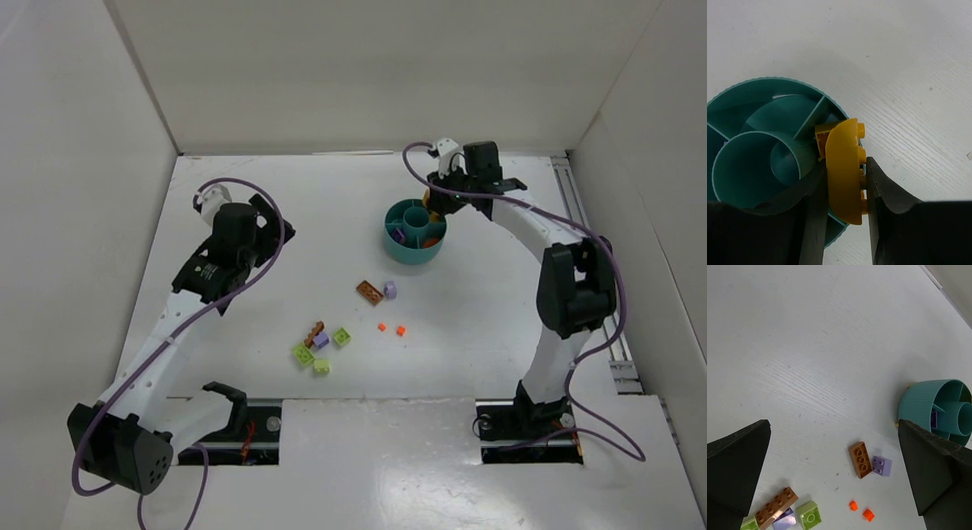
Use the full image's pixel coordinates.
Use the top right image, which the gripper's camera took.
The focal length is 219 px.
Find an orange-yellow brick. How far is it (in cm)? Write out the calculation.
Location: (841, 155)
Edges: (843, 120), (849, 223)
Size in the image = √((849 − 843)² + (223 − 120)²) = 103 px
True size ≈ 6.2 cm
Distance = focal length × true size ÷ size in the image = 219 × 6.2 ÷ 103 = 13.2 cm
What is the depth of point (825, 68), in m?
0.266
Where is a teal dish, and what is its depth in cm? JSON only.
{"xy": [756, 101], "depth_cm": 21.9}
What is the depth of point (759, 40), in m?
0.268
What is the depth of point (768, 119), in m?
0.234
